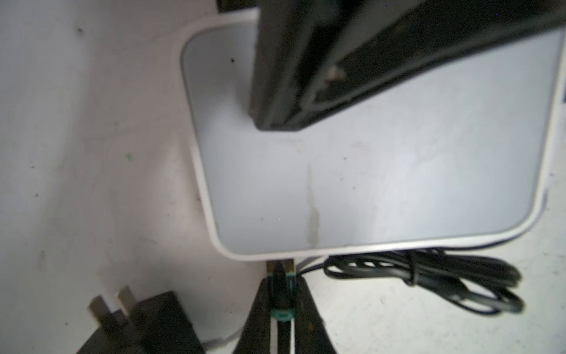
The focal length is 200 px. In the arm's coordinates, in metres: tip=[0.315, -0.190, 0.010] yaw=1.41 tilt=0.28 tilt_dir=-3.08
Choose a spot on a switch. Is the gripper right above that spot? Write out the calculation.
Switch: pixel (368, 171)
Spot straight below the gripper: (280, 287)
Gap right in the picture ≈ 0.028 m
Gap up in the picture ≈ 0.056 m
Picture right, in the arm's axes = (cos(yaw), sin(yaw)) = (cos(1.41), sin(1.41)) = (0.160, 0.987)
Picture up, in the arm's axes = (-sin(yaw), cos(yaw)) = (-0.987, 0.160)
Move = gap right * picture right + gap up * picture up = 0.028 * (0.160, 0.987) + 0.056 * (-0.987, 0.160) = (-0.051, 0.037) m
Target = tip + move = (0.315, -0.190) + (-0.051, 0.037) = (0.264, -0.153) m
Length of the move = sqrt((-0.051)^2 + 0.037^2) = 0.063 m
Lined up (within 0.02 m)? 0.063 >= 0.02, so no
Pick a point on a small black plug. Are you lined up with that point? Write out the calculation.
Small black plug: pixel (279, 285)
Spot straight below the gripper: (280, 287)
Gap right in the picture ≈ 0.000 m
Gap up in the picture ≈ 0.010 m
Picture right, in the arm's axes = (cos(yaw), sin(yaw)) = (cos(1.41), sin(1.41)) = (0.160, 0.987)
Picture up, in the arm's axes = (-sin(yaw), cos(yaw)) = (-0.987, 0.160)
Move = gap right * picture right + gap up * picture up = 0.000 * (0.160, 0.987) + 0.010 * (-0.987, 0.160) = (-0.010, 0.002) m
Target = tip + move = (0.315, -0.190) + (-0.010, 0.002) = (0.305, -0.188) m
Length of the move = sqrt((-0.010)^2 + 0.002^2) = 0.010 m
Lined up (within 0.02 m)? 0.010 < 0.02, so yes
